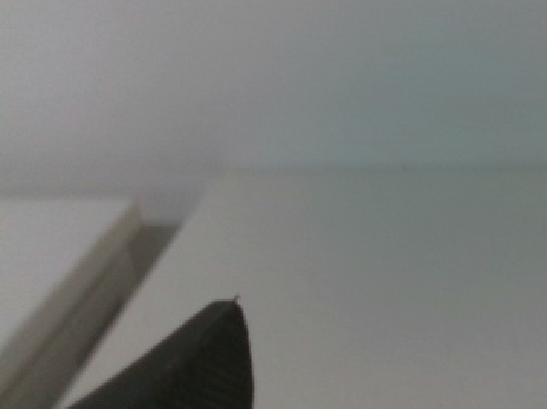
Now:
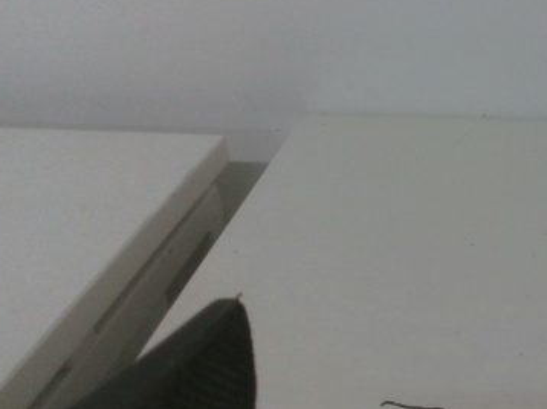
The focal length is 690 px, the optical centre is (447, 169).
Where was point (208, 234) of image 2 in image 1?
[119, 300]
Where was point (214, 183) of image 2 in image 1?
[126, 247]
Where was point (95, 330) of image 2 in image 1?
out of view
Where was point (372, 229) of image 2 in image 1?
[291, 287]
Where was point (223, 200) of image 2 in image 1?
[136, 264]
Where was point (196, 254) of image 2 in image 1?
[106, 321]
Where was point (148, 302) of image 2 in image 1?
[55, 376]
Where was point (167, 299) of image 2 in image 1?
[75, 371]
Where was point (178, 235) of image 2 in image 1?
[86, 303]
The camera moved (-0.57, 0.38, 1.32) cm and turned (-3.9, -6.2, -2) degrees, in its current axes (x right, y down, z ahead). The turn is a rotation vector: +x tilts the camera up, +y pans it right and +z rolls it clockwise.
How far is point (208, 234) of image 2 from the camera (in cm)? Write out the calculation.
Match in image 1: (119, 300)
Lens distortion: small
Without the rotation = (119, 300) rotated by (3.9, 6.2, 2) degrees = (206, 238)
Parallax in y = 238 - 234 = 4 px, too small to triangulate
Estimated depth: about 56.0 cm
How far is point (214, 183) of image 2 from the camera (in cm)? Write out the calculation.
Match in image 1: (126, 247)
Lens distortion: small
Without the rotation = (126, 247) rotated by (3.9, 6.2, 2) degrees = (212, 188)
Parallax in y = 188 - 183 = 5 px, too small to triangulate
Estimated depth: about 59.8 cm
